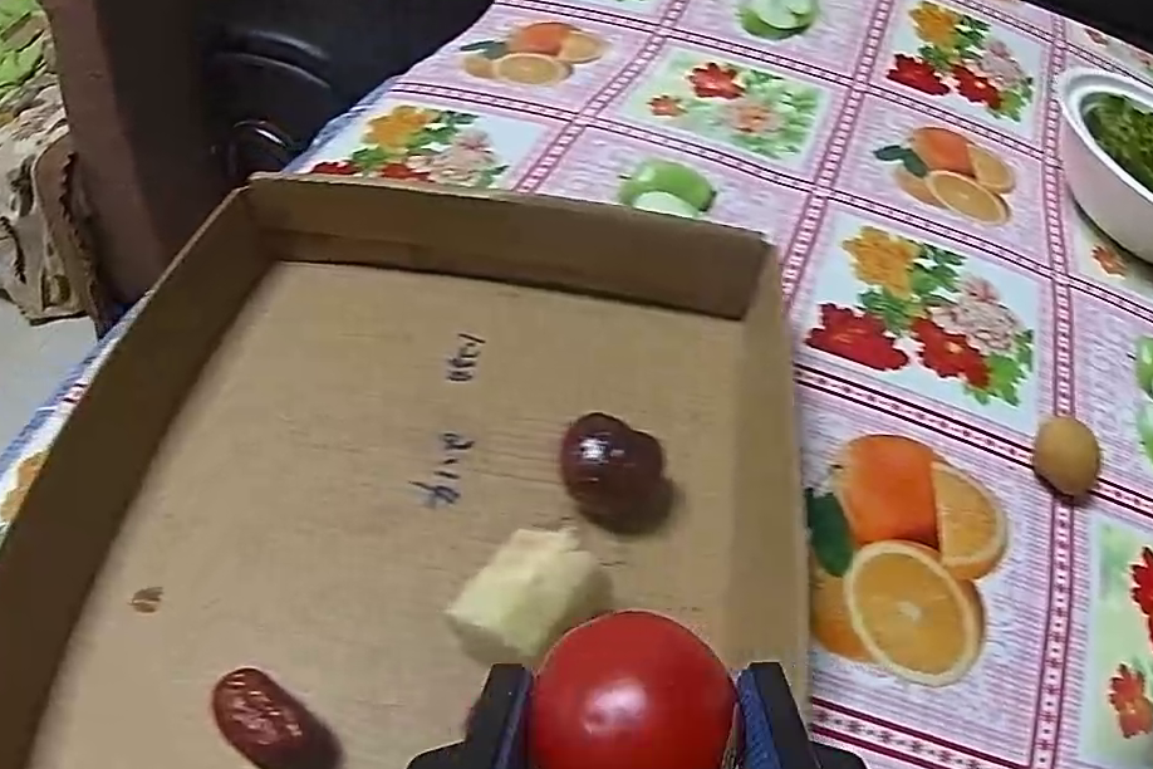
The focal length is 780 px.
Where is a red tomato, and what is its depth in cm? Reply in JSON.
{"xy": [632, 715], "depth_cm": 10.4}
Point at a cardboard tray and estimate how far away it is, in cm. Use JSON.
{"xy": [372, 248], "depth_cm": 27.7}
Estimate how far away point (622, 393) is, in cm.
25.6
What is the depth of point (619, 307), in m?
0.282
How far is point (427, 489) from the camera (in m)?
0.225
